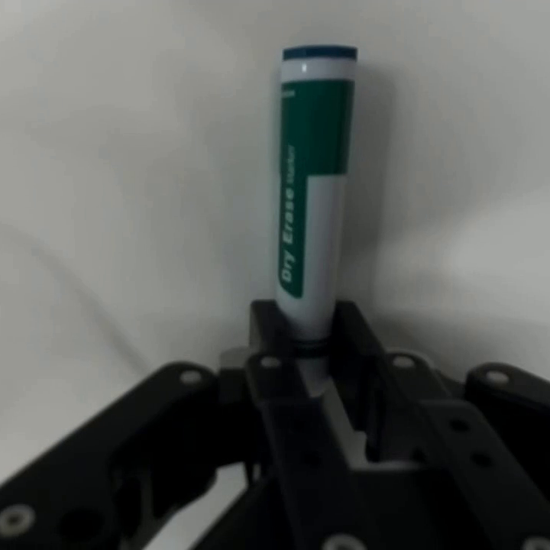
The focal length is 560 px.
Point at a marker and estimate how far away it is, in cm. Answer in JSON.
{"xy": [316, 66], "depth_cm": 13.3}
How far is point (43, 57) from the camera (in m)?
0.163
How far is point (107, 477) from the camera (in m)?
0.091
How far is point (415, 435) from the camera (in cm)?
10.1
